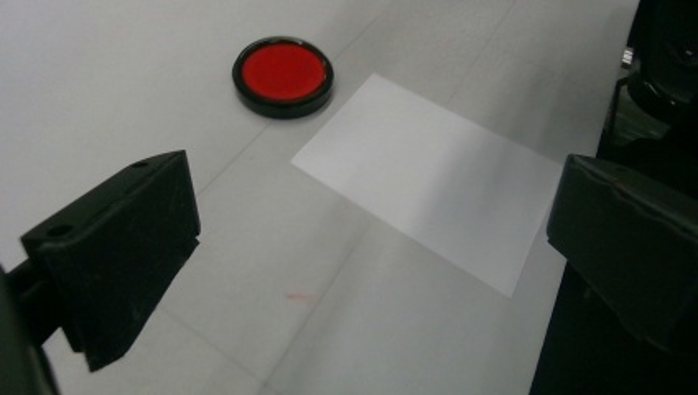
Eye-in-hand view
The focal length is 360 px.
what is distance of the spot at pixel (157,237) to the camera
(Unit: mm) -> 72 mm
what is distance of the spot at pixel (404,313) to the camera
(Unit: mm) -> 183 mm
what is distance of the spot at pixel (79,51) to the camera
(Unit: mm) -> 255 mm
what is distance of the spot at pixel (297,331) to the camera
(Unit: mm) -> 174 mm
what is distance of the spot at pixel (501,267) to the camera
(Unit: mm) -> 201 mm
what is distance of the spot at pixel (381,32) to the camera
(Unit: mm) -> 296 mm
